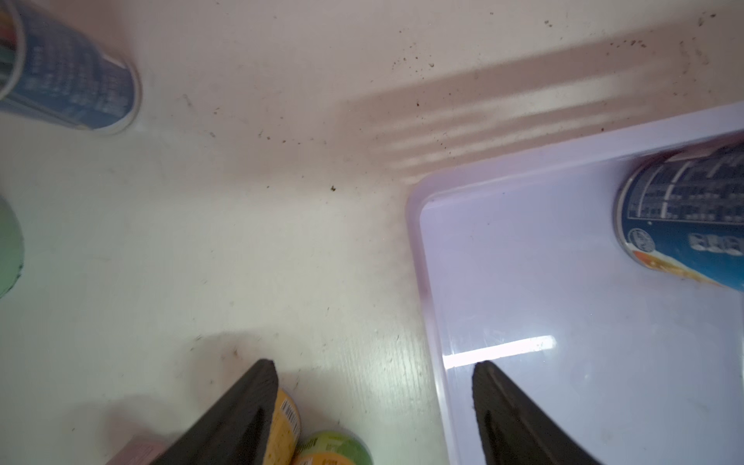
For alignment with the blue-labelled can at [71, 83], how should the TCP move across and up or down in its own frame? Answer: 0.187 meters to the left; 0.091 meters up
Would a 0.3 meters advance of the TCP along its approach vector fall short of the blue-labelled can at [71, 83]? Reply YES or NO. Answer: NO
